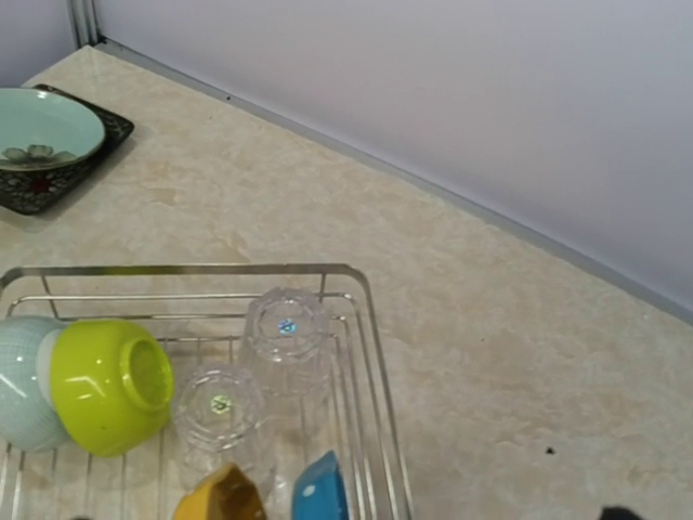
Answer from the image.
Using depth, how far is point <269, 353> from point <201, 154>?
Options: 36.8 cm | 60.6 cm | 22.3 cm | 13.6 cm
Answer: 36.8 cm
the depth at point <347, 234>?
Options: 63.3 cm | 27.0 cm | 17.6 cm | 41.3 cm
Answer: 63.3 cm
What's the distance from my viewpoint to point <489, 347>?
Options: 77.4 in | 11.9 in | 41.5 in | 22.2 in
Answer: 22.2 in
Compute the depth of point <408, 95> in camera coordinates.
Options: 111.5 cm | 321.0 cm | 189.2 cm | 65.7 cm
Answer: 65.7 cm
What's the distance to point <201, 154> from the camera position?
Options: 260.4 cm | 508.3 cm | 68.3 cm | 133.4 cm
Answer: 68.3 cm
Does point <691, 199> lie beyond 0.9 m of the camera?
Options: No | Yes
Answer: No
